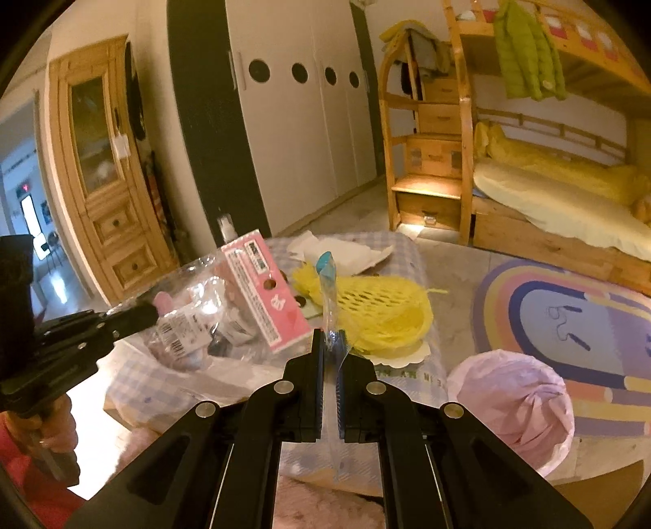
Input: How much more depth does pixel 368,227 have than pixel 467,397? A rough figure will do. Reply in plain English.
Output: 47 in, approximately.
Input: Tell me whether pixel 375,77 is closer to the camera than pixel 527,154. (Y/N)
Output: N.
Input: If I'm looking through this camera, how far away is pixel 245,68? A rough figure will do. Reply in plain English.
Output: 39 in, roughly.
Input: Depth reading at pixel 158,272? A rough figure will do. Reply in plain English.
Output: Looks like 44 in.
Input: Looking at this photo, what's the depth of pixel 317,483? A rough figure will do. Reply in plain English.
Output: 6 in or so.
Input: What is the distance between pixel 245,68 and pixel 158,272, measured point to point? A rough figure will do. Reply in plain English.
Output: Roughly 49 in.
